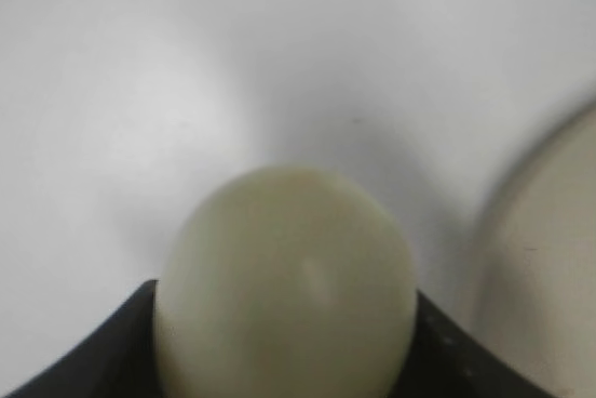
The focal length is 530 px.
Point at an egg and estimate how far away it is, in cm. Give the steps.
Position in the image: (284, 313)
Edges: (156, 311), (415, 311)
Size in pixels = 415 - 156 = 259 px
True size: about 4.9 cm
Distance = focal length * true size / size in pixels = 530 * 4.9 / 259 = 10.0 cm
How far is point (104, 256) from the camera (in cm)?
21.3
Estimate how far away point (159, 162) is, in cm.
21.1
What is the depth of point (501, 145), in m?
0.22
